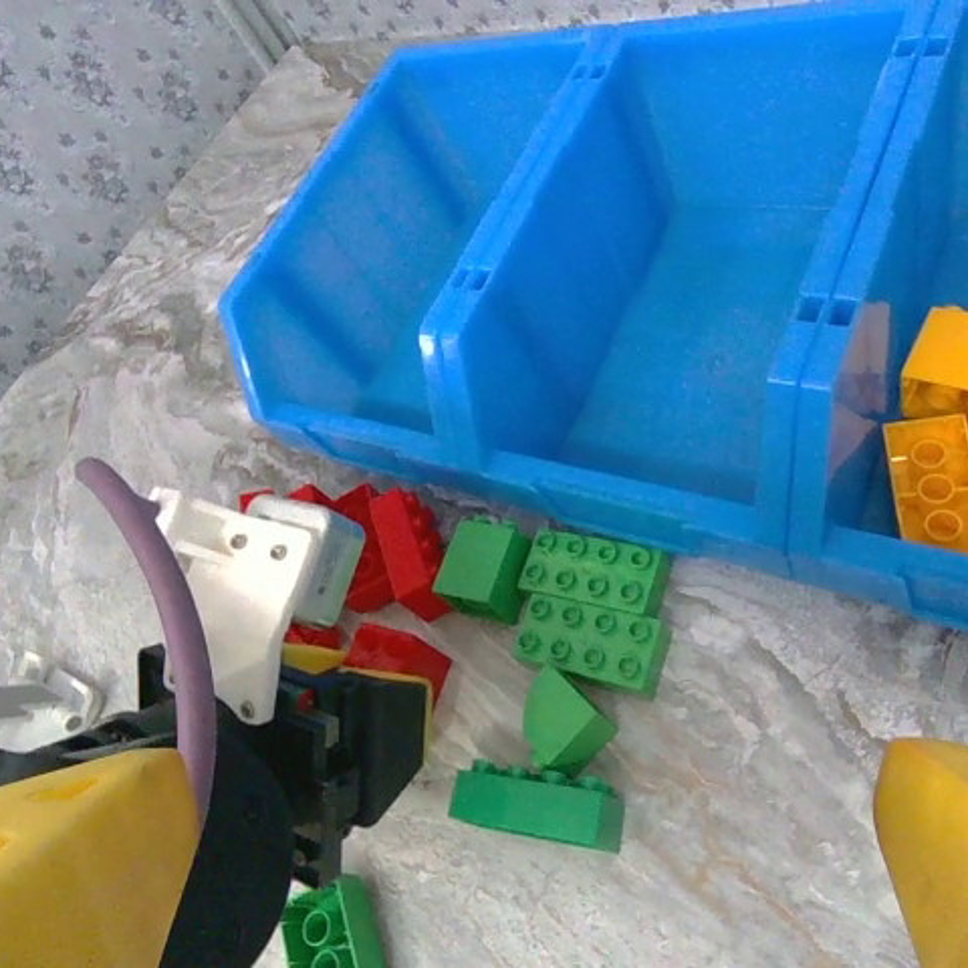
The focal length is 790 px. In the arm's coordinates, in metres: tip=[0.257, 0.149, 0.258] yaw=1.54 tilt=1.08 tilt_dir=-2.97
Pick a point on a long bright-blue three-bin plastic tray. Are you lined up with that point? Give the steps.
Long bright-blue three-bin plastic tray: at (628, 485)
Where the gripper would land, going straight down: (782, 936)
Offset right in the picture ≈ -0.025 m
Offset up in the picture ≈ 0.163 m
Picture right, in the arm's axes = (cos(yaw), sin(yaw)) = (cos(1.54), sin(1.54)) = (0.031, 1.000)
Picture up, in the arm's axes = (-sin(yaw), cos(yaw)) = (-1.000, 0.031)
Move = offset right × picture right + offset up × picture up = -0.025 × (0.031, 1.000) + 0.163 × (-1.000, 0.031) = (-0.164, -0.020) m
New position = tip + move = (0.257, 0.149) + (-0.164, -0.020) = (0.093, 0.129) m
Length of the move = √((-0.164)² + (-0.020)²) = 0.165 m
Lined up (within 0.02 m)? 0.165 ≥ 0.02, so no
